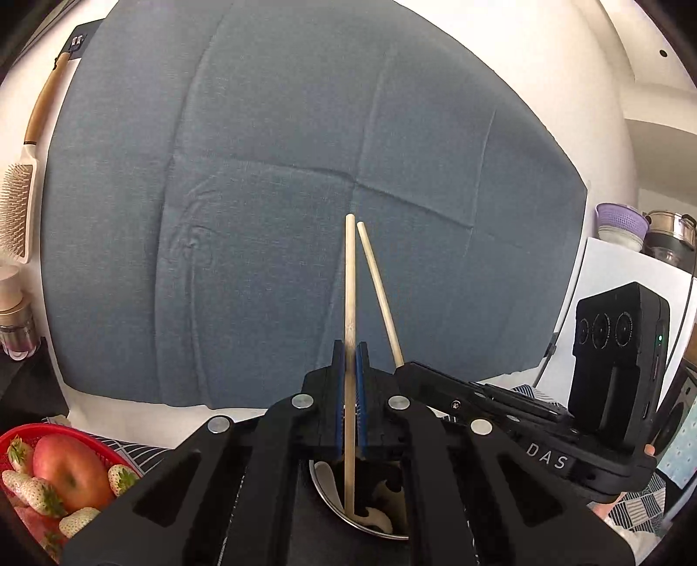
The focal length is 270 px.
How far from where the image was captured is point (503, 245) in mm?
415

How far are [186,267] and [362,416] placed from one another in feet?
0.782

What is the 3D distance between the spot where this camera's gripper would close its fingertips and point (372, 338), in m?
0.228

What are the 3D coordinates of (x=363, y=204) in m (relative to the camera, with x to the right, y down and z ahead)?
(0.017, -0.087, 0.288)

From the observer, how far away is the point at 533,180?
413mm

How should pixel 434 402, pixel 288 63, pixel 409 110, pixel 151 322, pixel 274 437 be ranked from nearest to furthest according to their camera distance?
pixel 274 437, pixel 434 402, pixel 288 63, pixel 151 322, pixel 409 110

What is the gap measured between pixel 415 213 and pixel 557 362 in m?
0.832

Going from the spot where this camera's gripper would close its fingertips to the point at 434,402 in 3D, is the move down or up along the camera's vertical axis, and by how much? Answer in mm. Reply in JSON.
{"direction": "down", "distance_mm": 26}

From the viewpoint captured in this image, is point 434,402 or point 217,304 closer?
point 434,402

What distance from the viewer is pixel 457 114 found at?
0.987 ft

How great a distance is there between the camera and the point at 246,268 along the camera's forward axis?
10.27 inches

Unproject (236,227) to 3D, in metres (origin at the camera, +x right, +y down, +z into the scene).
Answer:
(-0.109, -0.055, 0.244)

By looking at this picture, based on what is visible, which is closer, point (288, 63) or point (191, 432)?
point (288, 63)

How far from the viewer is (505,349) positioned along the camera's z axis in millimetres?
538

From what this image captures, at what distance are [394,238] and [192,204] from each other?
22.9 cm

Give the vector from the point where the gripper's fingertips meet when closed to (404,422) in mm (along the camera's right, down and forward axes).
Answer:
(17, 6, -60)

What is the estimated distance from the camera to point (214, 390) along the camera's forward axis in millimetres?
290

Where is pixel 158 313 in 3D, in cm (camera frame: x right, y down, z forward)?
(-20.3, 3.2, 23.6)

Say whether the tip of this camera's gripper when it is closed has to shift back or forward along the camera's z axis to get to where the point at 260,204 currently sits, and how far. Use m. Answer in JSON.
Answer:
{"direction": "forward", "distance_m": 0.115}

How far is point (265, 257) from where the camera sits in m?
0.265

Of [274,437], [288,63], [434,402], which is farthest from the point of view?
[288,63]

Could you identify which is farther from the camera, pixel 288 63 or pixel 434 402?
pixel 288 63

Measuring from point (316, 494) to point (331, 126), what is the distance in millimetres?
303

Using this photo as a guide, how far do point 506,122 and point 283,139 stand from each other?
1.240ft

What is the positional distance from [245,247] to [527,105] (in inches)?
22.41

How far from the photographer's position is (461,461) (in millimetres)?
61

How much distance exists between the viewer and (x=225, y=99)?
0.642 feet
